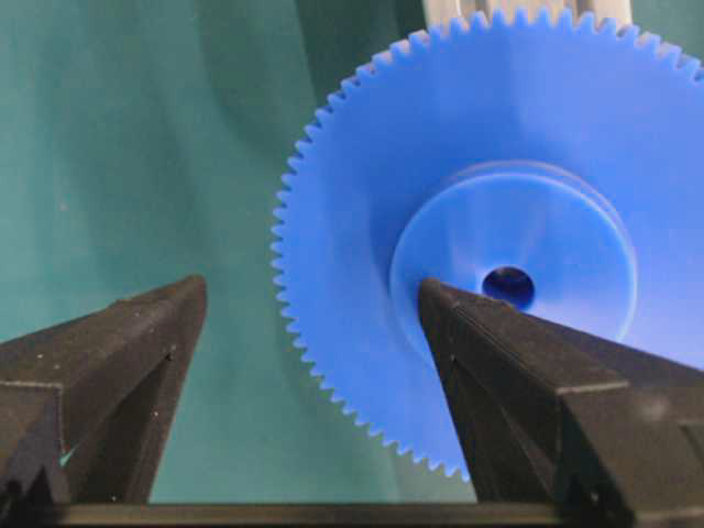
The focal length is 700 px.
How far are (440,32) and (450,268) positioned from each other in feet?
0.162

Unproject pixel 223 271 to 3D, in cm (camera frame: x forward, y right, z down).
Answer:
(29.9, -4.9, 0.5)

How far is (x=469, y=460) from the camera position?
5.26 inches

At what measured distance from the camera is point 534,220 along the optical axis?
14.2cm

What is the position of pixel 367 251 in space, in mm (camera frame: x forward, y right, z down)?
(163, 7, -2)

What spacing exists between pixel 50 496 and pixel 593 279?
0.107 metres

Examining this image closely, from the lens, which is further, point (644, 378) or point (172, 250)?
point (172, 250)

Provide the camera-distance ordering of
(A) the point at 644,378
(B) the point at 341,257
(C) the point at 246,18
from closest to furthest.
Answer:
(A) the point at 644,378, (B) the point at 341,257, (C) the point at 246,18

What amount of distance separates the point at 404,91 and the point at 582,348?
68mm

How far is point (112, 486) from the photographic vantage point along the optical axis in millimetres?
123

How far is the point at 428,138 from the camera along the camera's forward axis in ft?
0.494

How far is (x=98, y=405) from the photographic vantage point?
4.13 inches

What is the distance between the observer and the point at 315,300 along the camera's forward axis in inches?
6.69

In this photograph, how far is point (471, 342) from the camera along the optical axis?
0.127 metres

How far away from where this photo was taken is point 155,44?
28.5 cm

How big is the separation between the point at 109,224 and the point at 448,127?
199 mm

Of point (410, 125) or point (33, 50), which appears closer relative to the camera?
point (410, 125)

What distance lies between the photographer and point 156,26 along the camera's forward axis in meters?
0.284

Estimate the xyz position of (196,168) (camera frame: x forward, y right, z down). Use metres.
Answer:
(0.293, -0.060, -0.038)

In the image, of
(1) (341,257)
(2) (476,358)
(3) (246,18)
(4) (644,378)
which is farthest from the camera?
(3) (246,18)

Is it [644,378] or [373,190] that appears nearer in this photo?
[644,378]

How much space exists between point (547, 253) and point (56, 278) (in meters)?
0.241
